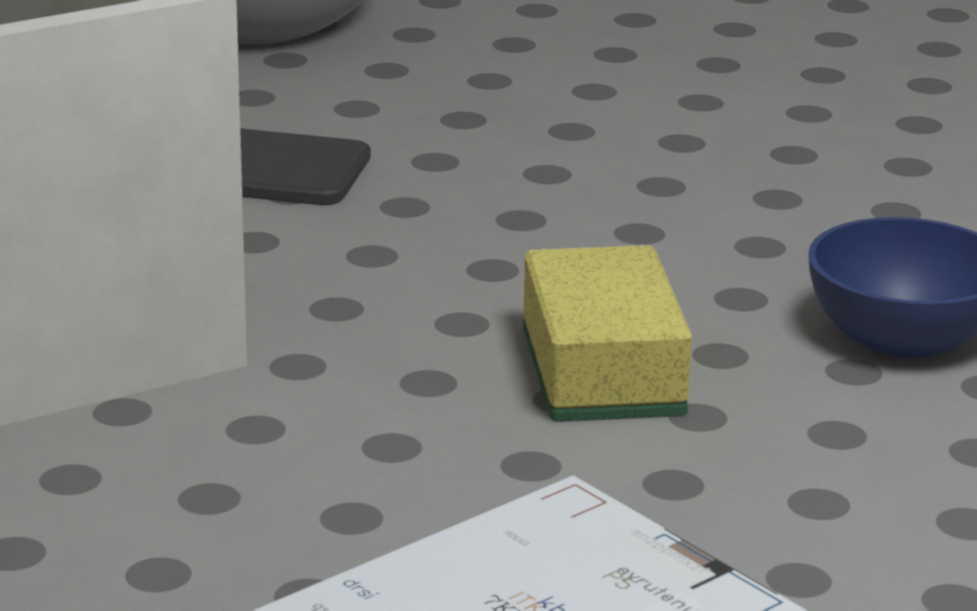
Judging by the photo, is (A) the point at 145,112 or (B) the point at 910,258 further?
(B) the point at 910,258

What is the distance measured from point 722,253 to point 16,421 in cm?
35.4

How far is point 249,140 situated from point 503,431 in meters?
0.318

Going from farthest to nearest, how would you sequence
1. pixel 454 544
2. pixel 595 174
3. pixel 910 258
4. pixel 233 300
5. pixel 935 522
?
pixel 595 174
pixel 910 258
pixel 233 300
pixel 935 522
pixel 454 544

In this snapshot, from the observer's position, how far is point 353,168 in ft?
4.411

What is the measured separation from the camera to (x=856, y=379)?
116.4 cm

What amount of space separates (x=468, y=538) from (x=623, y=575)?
58mm

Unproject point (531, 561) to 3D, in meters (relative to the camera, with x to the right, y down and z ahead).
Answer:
(0.015, 0.089, 0.930)

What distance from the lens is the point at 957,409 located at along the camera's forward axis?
1.140 m

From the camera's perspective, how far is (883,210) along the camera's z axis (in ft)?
4.351

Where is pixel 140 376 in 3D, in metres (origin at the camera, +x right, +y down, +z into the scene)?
(-0.148, 0.030, 1.142)

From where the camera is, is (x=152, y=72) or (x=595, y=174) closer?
(x=152, y=72)

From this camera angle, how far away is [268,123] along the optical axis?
4.647 ft

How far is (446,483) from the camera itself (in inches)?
42.45

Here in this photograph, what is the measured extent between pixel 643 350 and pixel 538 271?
0.075 meters

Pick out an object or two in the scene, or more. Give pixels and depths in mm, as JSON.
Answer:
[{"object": "bowl", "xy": [901, 274], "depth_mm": 1225}]

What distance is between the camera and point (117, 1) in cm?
117.9

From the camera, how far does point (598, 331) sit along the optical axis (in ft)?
3.658
